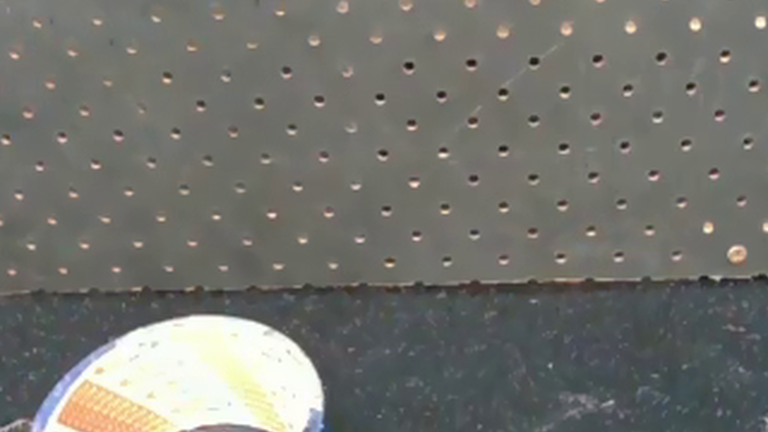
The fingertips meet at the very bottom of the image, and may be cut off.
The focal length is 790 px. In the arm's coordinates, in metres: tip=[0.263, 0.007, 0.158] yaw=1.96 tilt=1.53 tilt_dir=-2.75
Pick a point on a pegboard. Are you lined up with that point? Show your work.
Pegboard: at (526, 13)
Spot straight below the gripper: below the picture
Offset right in the picture ≈ 0.045 m
Offset up in the picture ≈ 0.239 m
Picture right, in the arm's axes = (cos(yaw), sin(yaw)) = (cos(1.96), sin(1.96)) = (-0.379, 0.925)
Picture up, in the arm's axes = (-sin(yaw), cos(yaw)) = (-0.925, -0.379)
Move = offset right * picture right + offset up * picture up = 0.045 * (-0.379, 0.925) + 0.239 * (-0.925, -0.379) = (-0.238, -0.049) m
Goal = tip + move = (0.263, 0.007) + (-0.238, -0.049) = (0.025, -0.042) m
Distance to move = sqrt((-0.238)^2 + (-0.049)^2) = 0.243 m
Lined up (within 0.02 m)? 0.243 >= 0.02, so no
